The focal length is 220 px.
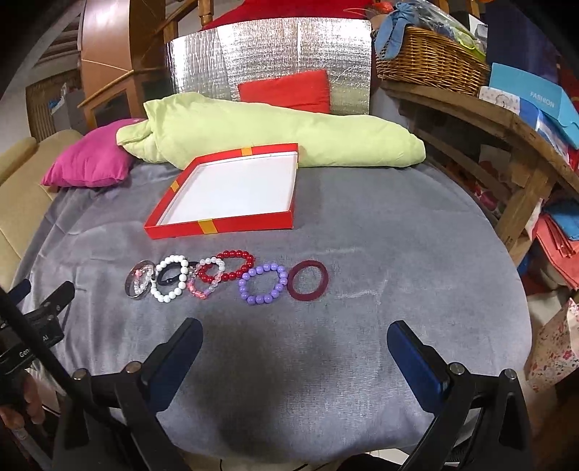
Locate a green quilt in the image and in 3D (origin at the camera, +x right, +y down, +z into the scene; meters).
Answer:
(271, 134), at (-0.051, -0.286, 0.470)

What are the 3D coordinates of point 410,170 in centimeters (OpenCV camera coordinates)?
(29.6, -21.4, 47.8)

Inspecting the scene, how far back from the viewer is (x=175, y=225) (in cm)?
31.8

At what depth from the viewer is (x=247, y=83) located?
798 mm

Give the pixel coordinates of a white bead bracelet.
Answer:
(173, 259)

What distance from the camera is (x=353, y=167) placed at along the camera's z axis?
49.3 centimetres

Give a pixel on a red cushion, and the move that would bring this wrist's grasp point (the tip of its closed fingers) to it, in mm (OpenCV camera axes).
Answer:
(286, 91), offset (-33, -760, 656)

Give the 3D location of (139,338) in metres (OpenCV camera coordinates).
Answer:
(-0.187, 0.100, 0.209)

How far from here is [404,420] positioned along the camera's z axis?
0.149m

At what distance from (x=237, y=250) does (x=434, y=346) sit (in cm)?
26.9

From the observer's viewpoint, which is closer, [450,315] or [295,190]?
[450,315]

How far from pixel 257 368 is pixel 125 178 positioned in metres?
0.658

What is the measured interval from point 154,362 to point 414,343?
0.104m

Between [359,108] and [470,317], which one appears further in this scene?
[359,108]

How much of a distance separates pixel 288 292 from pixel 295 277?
0.022 metres

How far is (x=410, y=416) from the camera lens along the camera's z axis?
0.492 ft

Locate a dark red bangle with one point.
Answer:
(308, 280)

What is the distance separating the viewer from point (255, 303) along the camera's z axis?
0.787 ft

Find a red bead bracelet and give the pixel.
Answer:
[237, 254]

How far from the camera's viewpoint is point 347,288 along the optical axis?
24.7 cm

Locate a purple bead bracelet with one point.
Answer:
(262, 284)

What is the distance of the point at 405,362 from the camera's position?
0.270 ft

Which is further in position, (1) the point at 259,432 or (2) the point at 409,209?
(2) the point at 409,209
